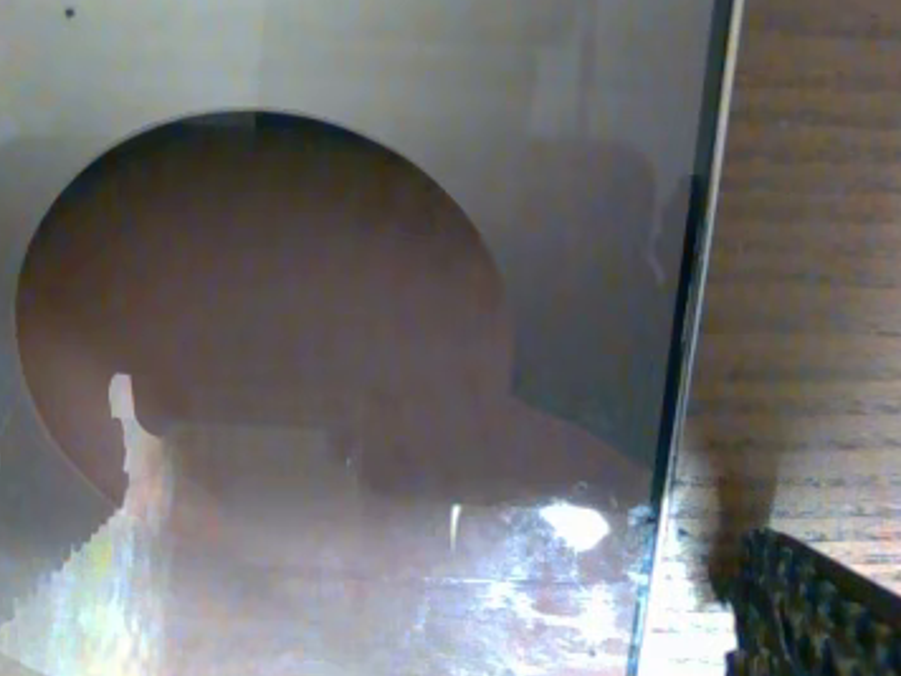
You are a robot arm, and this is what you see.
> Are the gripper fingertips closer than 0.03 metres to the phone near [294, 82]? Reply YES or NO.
NO
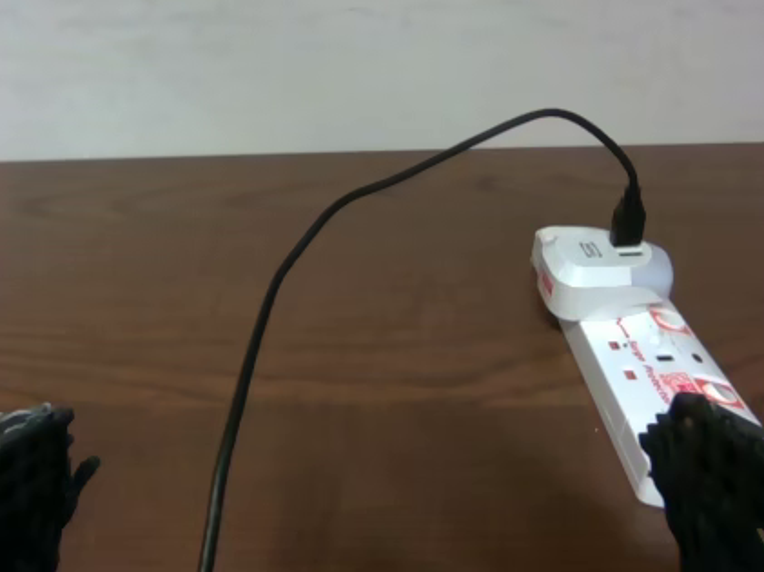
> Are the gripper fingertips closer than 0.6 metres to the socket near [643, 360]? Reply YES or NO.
YES
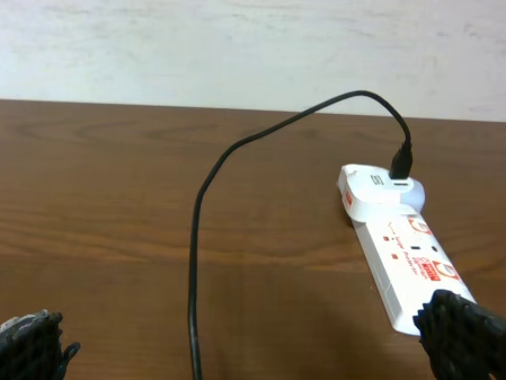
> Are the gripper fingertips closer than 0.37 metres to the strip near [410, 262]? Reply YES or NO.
YES
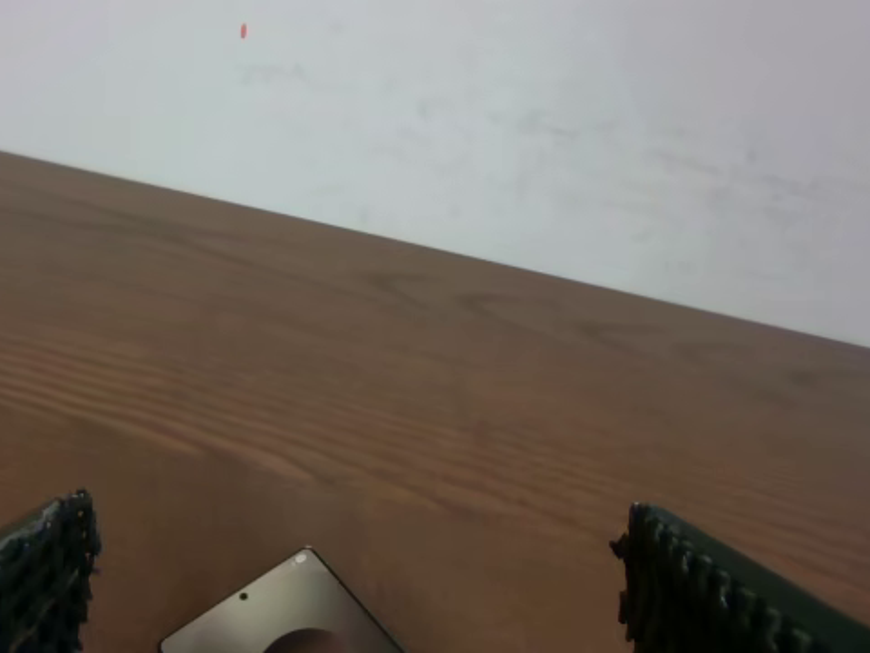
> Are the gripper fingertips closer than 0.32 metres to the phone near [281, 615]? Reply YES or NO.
YES
